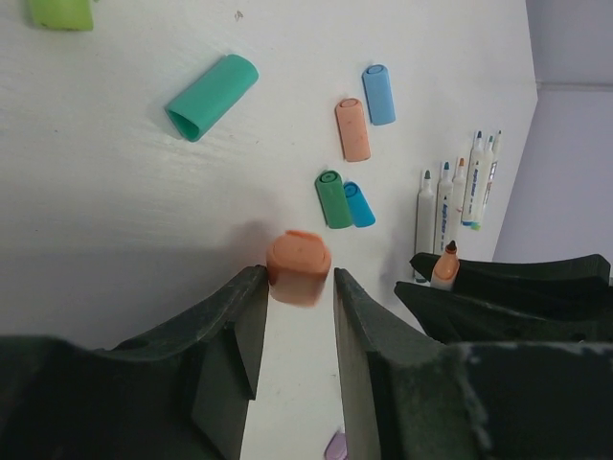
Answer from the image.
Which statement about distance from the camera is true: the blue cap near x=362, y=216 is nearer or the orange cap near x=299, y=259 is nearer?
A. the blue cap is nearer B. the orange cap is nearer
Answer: B. the orange cap is nearer
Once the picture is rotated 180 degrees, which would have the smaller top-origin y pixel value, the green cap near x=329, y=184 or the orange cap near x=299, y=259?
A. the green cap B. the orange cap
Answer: B. the orange cap
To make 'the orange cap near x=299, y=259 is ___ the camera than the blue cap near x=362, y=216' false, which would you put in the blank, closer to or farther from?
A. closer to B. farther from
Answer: B. farther from
